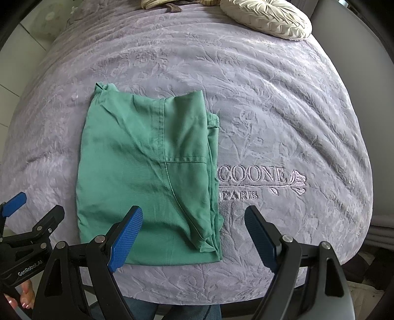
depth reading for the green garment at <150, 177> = 220 mm
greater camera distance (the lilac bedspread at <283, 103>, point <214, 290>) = The lilac bedspread at <283, 103>
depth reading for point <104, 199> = 210 mm
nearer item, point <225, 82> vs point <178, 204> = Point <178, 204>
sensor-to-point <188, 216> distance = 208 mm
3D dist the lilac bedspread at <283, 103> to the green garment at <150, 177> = 309 mm
